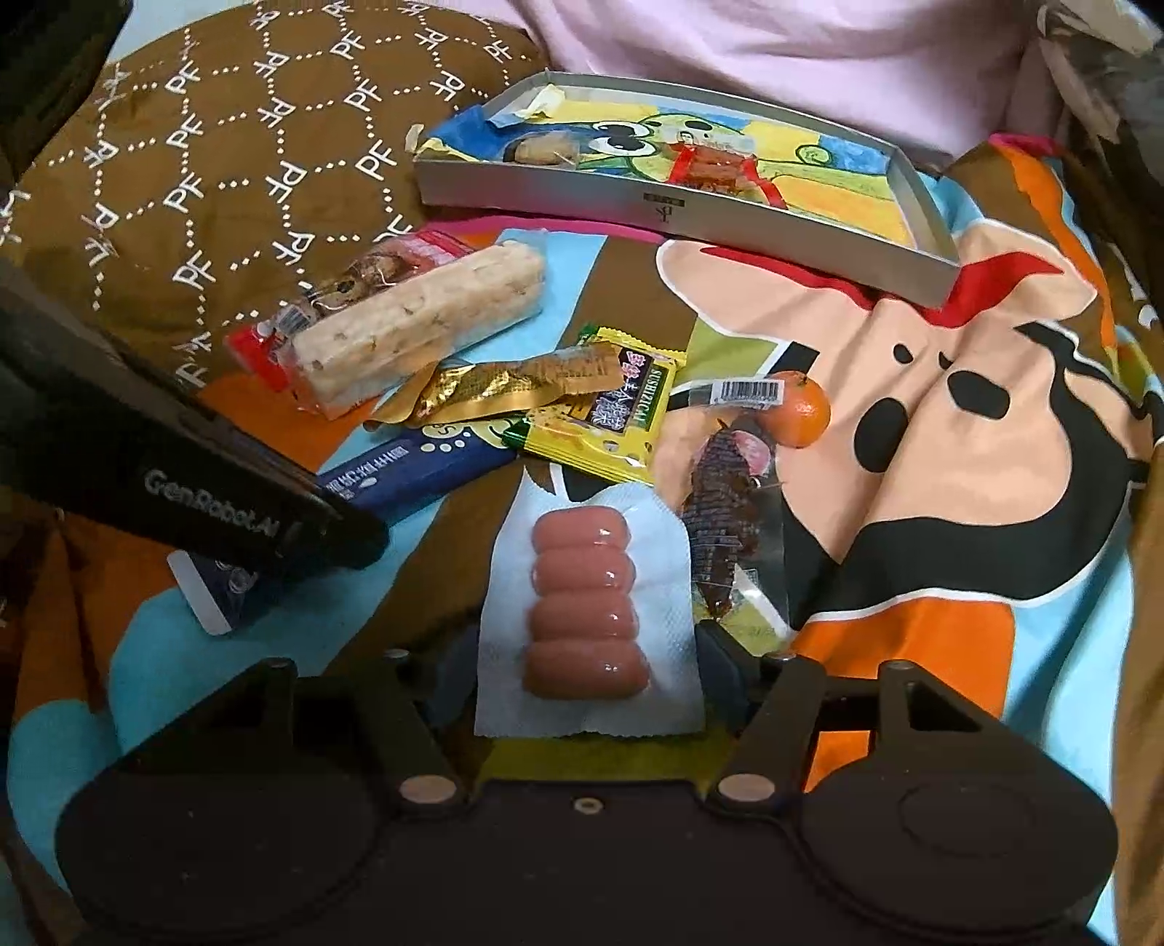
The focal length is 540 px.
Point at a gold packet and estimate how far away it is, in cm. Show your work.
Pixel: (446, 392)
Opposite edges: (388, 399), (621, 371)
Apparent size = sqrt((621 - 388)^2 + (399 - 371)^2) = 235 px
True size: about 9.9 cm
Depth = focal length * true size / apparent size = 540 * 9.9 / 235 = 22.7 cm
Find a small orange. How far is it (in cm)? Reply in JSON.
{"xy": [798, 422], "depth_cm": 22.5}
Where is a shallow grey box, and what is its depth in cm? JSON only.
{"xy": [923, 273], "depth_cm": 24.9}
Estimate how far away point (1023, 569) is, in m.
0.147
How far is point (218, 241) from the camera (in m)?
0.263
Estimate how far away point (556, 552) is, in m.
0.147
